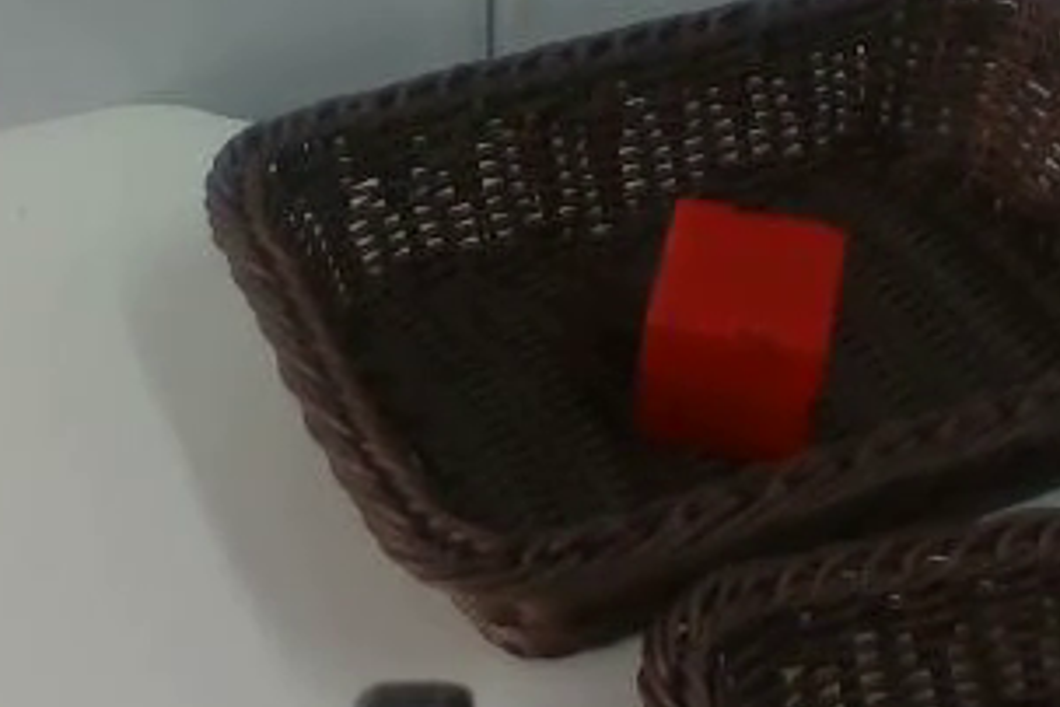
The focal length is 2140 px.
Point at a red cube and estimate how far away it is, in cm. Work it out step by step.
Pixel: (736, 341)
Edge pixels: (713, 454), (761, 214)
Size in the image = sqrt((761 - 713)**2 + (454 - 214)**2) = 245 px
True size ~ 6.7 cm
Distance from the camera = focal length * true size / size in the image = 2140 * 6.7 / 245 = 58.5 cm
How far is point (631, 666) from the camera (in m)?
0.559
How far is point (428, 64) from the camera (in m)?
0.774
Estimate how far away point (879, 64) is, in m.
0.691
